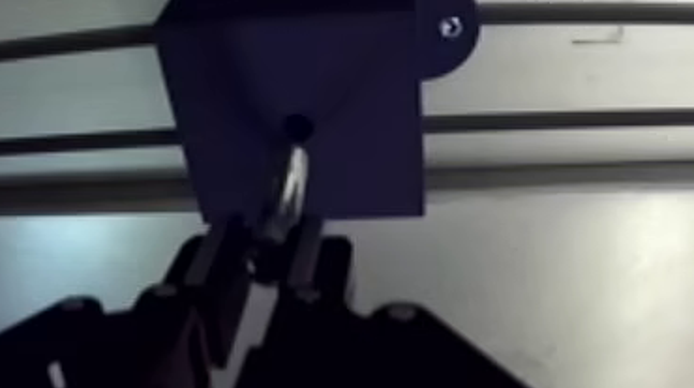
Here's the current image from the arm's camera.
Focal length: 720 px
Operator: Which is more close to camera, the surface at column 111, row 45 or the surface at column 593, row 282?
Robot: surface at column 111, row 45
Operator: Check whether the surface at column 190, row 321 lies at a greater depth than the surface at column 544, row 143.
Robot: No
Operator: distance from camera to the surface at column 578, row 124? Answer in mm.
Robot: 291
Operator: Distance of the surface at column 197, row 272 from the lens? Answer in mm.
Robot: 148
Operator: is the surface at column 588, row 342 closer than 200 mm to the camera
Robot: No
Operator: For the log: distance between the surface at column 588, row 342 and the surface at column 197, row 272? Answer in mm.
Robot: 280
